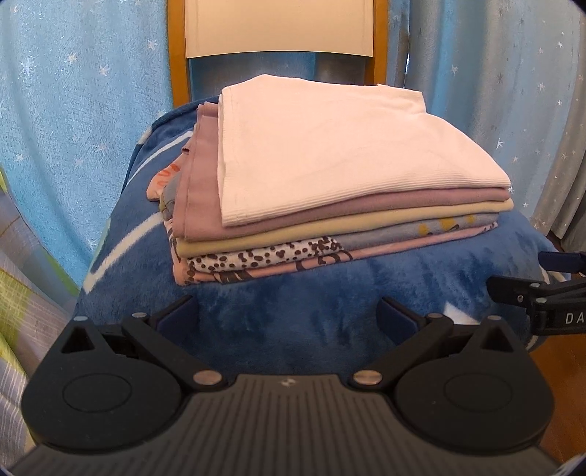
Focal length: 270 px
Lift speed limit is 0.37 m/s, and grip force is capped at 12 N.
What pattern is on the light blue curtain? Small white stars.
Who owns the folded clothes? Can't tell from the photo.
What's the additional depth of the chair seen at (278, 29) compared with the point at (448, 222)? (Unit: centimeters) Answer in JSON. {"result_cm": 19.1}
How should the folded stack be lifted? Support it from underneath, keeping the folds together.
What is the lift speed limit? 0.37 m/s
